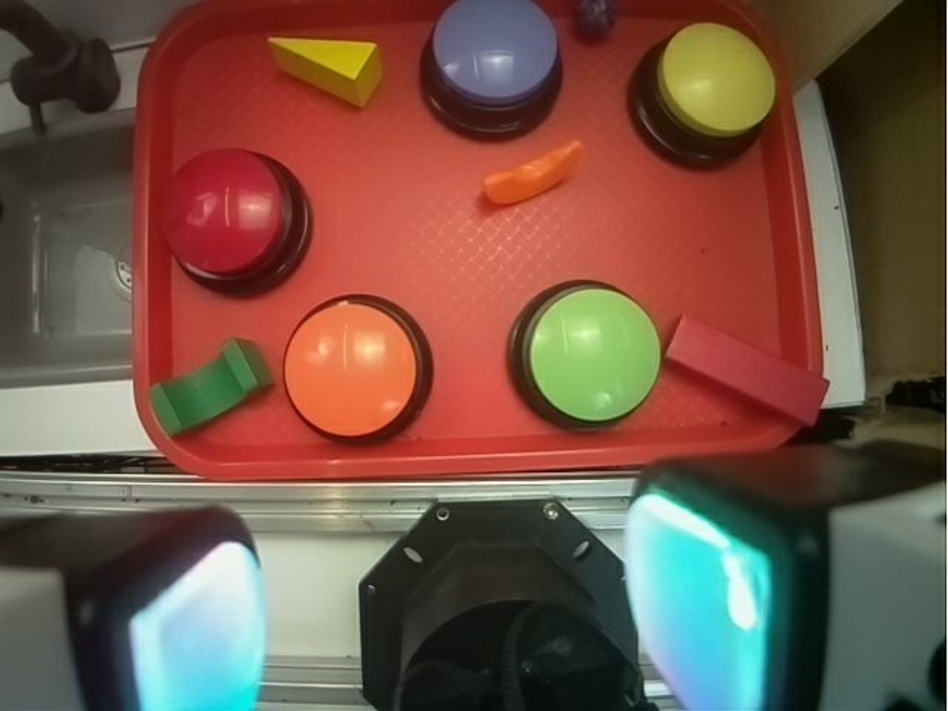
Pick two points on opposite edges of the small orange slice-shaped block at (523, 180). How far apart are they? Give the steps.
Physical span ≈ 6.0 cm
Edges: (486, 197), (579, 157)
Span in pixels = √((579 - 486)² + (197 - 157)²) = 101 px
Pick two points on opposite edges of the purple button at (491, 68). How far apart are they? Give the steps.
Physical span ≈ 8.1 cm
Edges: (422, 68), (560, 68)
Span in pixels = 560 - 422 = 138 px
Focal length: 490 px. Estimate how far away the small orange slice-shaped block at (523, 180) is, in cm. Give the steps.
Depth = focal length × physical span / span in pixels = 490 × 6.0 / 101 = 29.1 cm
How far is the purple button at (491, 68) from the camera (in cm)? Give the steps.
Depth = focal length × physical span / span in pixels = 490 × 8.1 / 138 = 28.8 cm
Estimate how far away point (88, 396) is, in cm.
29.1
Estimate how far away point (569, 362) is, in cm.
26.2
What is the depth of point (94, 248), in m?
0.30
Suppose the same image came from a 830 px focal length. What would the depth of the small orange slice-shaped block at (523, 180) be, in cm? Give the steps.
Depth = focal length × physical span / span in pixels = 830 × 6.0 / 101 = 49.3 cm
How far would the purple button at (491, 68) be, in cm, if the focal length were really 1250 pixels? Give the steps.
Depth = focal length × physical span / span in pixels = 1250 × 8.1 / 138 = 73.4 cm
